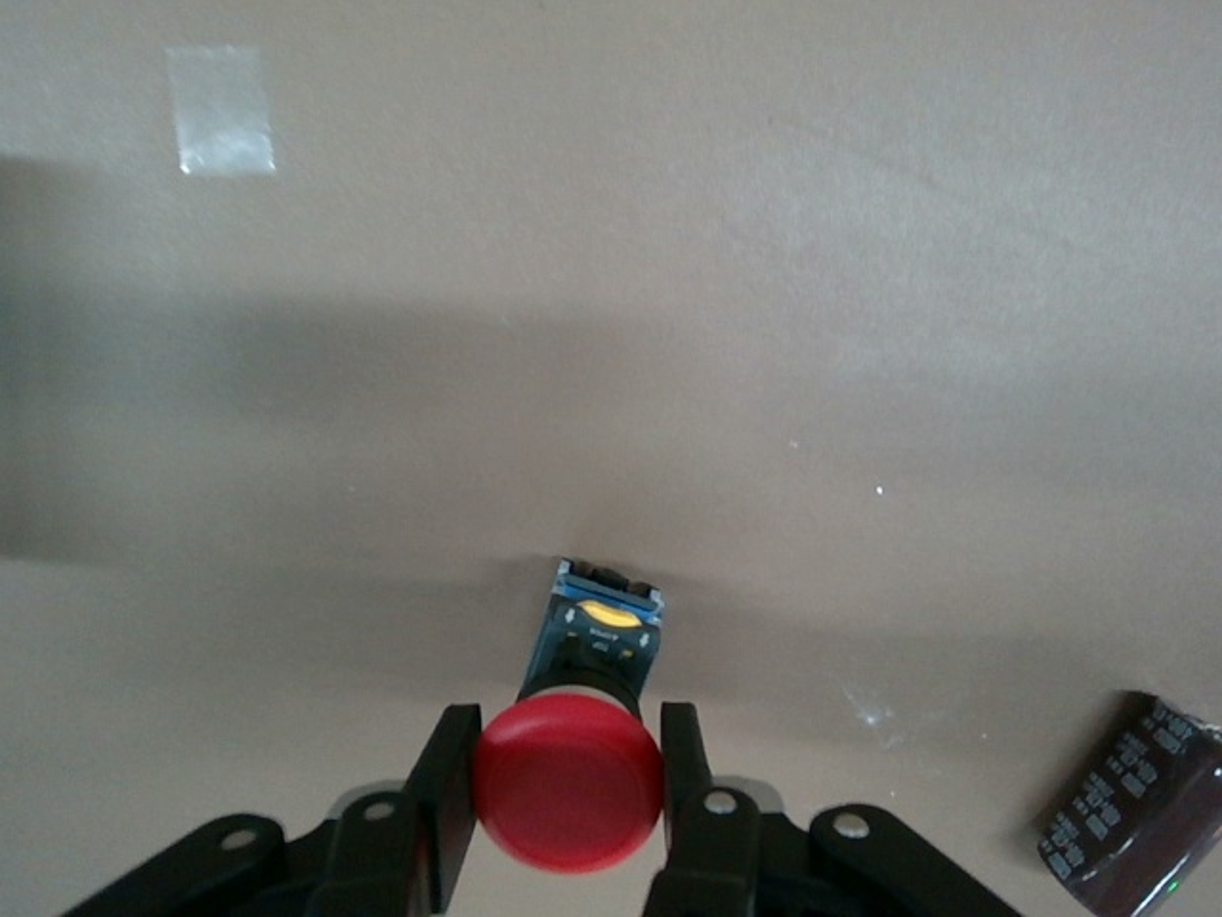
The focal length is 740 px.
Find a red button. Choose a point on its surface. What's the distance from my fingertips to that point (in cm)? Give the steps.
Where the fingertips would meet: at (570, 746), depth ≈ 16.4 cm
Red button: at (566, 763), depth ≈ 14.2 cm
Ahead = object depth - fingertip depth = 14.2 - 16.4 = -2.2 cm
Right of the fingertips ≈ 0.1 cm
Down from the fingertips ≈ -0.5 cm
Total distance = sqrt(ahead^2 + right^2 + down^2) = sqrt((-2.2)^2 + 0.1^2 + (-0.5)^2) = 2.3 cm
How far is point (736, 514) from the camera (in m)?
0.209
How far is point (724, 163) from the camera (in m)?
0.187
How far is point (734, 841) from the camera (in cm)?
10.6
